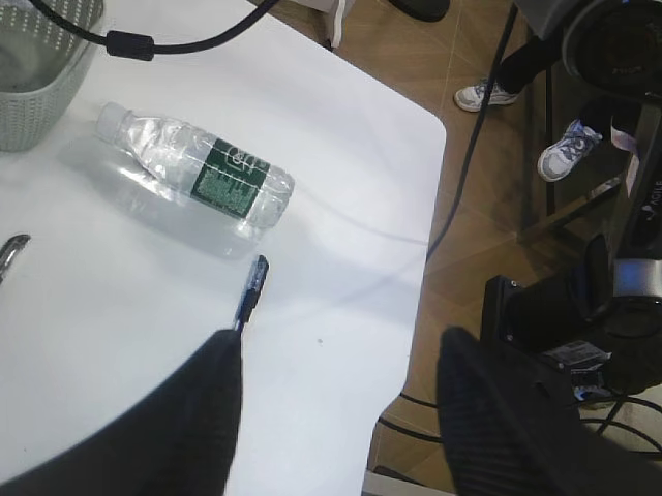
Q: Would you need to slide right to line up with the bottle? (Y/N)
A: N
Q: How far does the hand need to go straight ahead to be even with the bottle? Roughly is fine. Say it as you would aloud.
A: thirty-five centimetres
